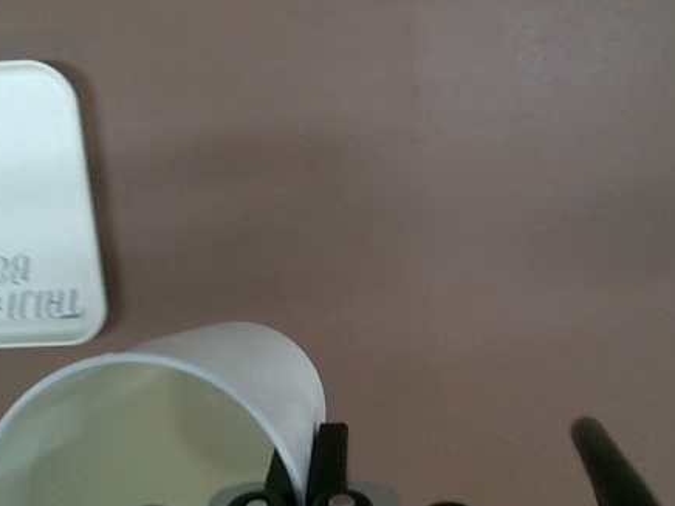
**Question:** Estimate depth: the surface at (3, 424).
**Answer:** 5.3 inches

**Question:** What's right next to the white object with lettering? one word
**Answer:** Cup

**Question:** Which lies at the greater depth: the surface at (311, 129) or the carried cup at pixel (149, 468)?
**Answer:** the surface at (311, 129)

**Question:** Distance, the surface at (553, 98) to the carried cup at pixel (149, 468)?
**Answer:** 14.7 inches

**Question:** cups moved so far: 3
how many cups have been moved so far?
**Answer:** 3 cups

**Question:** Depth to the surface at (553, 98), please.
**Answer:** 17.1 inches

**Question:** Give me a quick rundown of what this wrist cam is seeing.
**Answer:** A pale cup sits at the bottom left with its wall between black gripper fingers, over a plain brown surface. A white rounded-corner object with raised lettering is at the left edge. Another dark, rod-like piece pokes in at the bottom right.

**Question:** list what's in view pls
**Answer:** A pale cup, a white rounded-corner object with lettering, black gripper parts and a brown surface.

